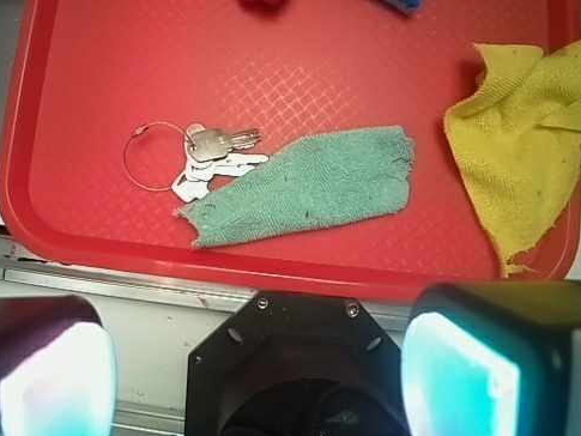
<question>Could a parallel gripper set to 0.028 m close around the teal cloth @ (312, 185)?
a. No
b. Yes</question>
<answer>a. No</answer>
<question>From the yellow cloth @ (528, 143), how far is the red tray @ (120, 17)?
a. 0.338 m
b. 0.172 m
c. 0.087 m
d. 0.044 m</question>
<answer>a. 0.338 m</answer>
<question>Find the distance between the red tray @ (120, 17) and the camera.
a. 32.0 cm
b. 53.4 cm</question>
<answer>a. 32.0 cm</answer>
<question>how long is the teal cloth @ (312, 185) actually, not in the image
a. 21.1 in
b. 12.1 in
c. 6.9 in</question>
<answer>c. 6.9 in</answer>
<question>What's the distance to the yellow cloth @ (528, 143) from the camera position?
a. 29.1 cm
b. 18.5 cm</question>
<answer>a. 29.1 cm</answer>
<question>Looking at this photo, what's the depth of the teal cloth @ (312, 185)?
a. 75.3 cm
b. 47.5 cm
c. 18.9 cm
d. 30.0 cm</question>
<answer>d. 30.0 cm</answer>
